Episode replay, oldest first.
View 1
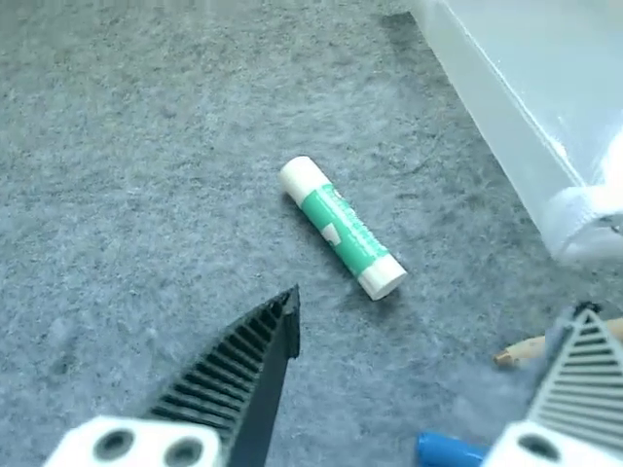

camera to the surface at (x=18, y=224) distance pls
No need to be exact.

24 cm

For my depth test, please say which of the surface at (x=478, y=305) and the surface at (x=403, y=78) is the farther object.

the surface at (x=403, y=78)

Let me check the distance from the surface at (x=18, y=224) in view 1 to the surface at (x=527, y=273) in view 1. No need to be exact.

26 cm

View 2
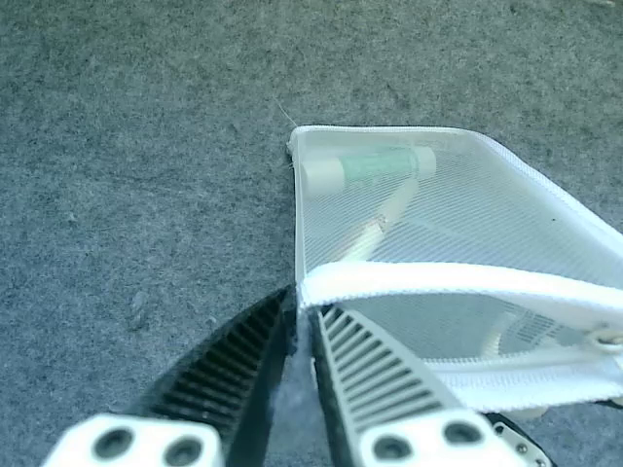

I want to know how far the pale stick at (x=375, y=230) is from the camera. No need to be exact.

30 cm

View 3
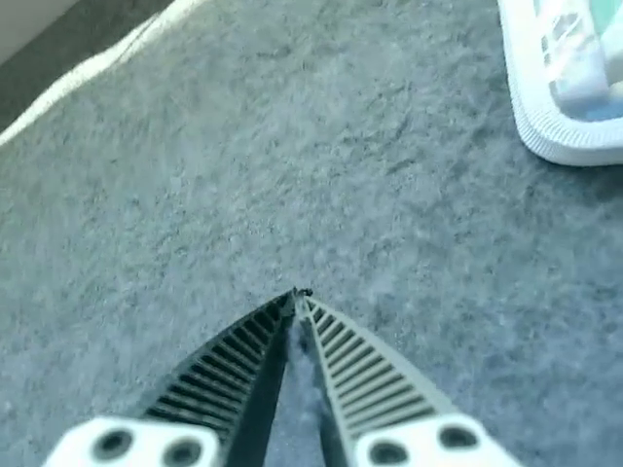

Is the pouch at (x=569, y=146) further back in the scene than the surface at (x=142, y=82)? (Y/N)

N

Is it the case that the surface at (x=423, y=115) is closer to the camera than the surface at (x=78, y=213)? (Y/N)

Y

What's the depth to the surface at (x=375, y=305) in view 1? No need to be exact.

21 cm

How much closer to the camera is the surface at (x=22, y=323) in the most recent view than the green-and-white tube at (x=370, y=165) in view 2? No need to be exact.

5 cm

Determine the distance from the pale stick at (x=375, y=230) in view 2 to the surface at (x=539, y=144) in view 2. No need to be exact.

13 cm

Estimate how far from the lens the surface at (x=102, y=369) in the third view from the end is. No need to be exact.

20 cm

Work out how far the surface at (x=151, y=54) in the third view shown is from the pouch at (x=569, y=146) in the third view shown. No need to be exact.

26 cm

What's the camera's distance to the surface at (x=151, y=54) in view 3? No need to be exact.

30 cm

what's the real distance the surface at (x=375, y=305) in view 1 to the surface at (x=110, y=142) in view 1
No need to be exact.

18 cm

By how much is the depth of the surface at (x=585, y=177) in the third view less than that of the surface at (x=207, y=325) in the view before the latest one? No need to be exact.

14 cm

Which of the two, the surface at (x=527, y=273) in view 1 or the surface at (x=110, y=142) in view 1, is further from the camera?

the surface at (x=110, y=142) in view 1

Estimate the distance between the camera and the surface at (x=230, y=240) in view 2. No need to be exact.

30 cm

